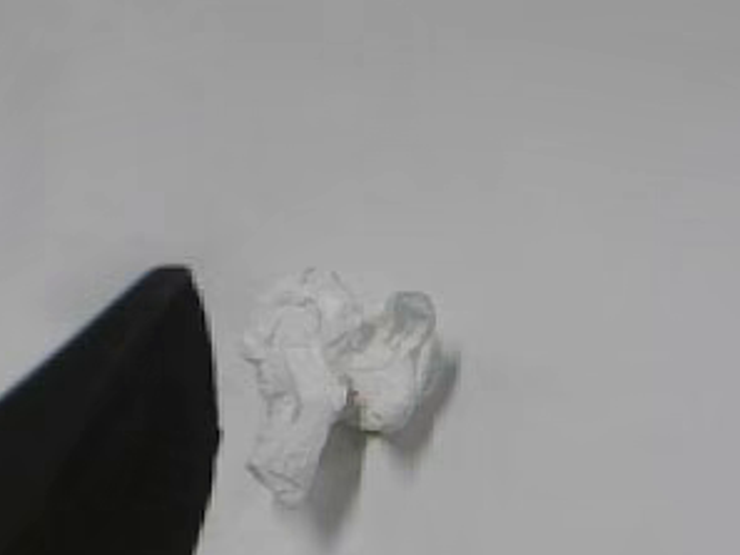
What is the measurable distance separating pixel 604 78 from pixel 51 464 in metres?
0.343

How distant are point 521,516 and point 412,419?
0.135 feet

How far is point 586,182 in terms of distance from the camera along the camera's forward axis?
387mm

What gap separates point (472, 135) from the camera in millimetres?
401

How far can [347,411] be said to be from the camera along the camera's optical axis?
34.9cm

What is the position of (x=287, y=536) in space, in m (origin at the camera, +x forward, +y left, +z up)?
(0.344, 0.021, -0.068)

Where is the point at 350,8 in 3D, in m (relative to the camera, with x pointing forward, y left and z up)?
(0.435, 0.008, 0.096)

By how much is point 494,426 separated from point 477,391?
12mm

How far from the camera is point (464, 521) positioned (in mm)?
339

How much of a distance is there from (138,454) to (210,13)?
35.4 cm

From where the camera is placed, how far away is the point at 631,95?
1.321 feet

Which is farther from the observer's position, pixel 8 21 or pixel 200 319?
pixel 8 21

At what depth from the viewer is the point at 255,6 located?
1.442ft

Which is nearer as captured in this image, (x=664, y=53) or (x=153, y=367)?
(x=153, y=367)

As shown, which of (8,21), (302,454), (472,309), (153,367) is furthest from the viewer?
(8,21)

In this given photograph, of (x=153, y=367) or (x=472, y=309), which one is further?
(x=472, y=309)

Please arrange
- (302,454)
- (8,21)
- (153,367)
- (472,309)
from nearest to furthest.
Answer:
(153,367)
(302,454)
(472,309)
(8,21)

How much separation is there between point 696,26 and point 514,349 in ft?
0.463

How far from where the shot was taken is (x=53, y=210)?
0.404m

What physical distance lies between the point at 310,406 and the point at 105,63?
0.541ft

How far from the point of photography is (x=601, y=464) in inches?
13.48

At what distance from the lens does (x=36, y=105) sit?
426 mm

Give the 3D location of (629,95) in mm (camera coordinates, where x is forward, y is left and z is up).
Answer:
(403, -87, 61)
